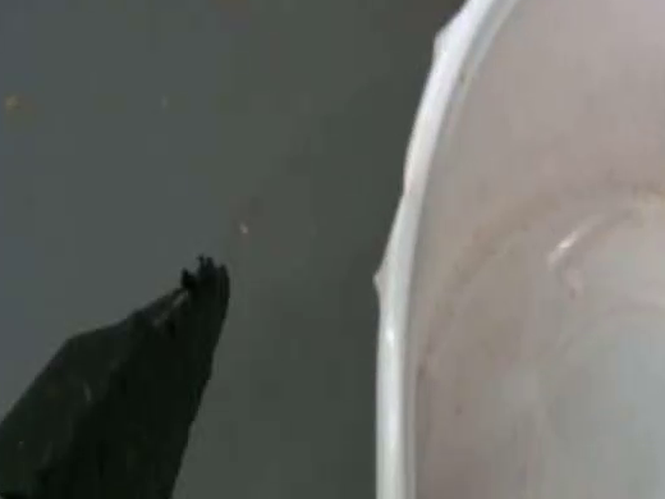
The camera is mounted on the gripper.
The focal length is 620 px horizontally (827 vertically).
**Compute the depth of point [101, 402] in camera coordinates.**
It's roughly 3 inches from the lens.

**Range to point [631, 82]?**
The depth is 7 inches.

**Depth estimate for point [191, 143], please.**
8 inches, roughly.

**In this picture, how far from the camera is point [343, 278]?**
About 8 inches.

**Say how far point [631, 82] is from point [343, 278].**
That's roughly 4 inches.

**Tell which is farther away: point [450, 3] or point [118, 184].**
Point [450, 3], it's more distant.

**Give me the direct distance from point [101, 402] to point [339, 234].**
approx 5 inches

